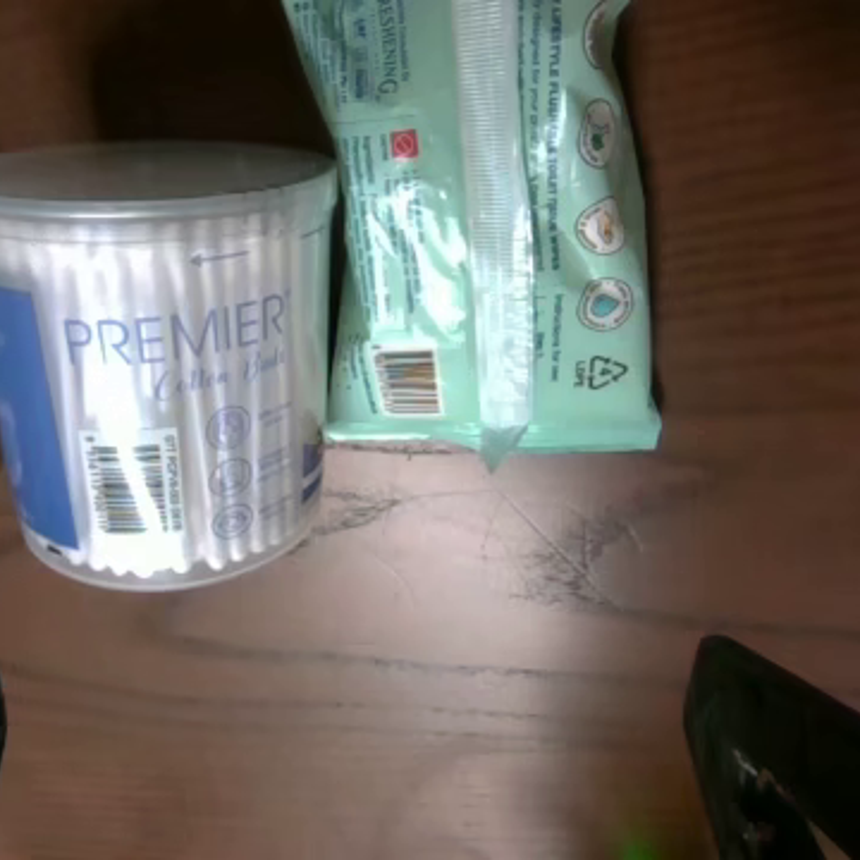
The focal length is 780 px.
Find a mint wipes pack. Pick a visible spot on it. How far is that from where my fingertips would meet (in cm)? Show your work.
Where the fingertips would meet: at (328, 711), depth: about 9.5 cm
Mint wipes pack: at (471, 347), depth: about 17.6 cm
Forward = object depth - fingertip depth = 17.6 - 9.5 = 8.1 cm
Right of the fingertips: about 3.2 cm
Down from the fingertips: about -5.3 cm
Total distance = sqrt(forward^2 + right^2 + down^2) = sqrt(8.1^2 + 3.2^2 + (-5.3)^2) = 10.2 cm
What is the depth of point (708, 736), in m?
0.09
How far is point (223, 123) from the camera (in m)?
0.19
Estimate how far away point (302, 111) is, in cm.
18.8
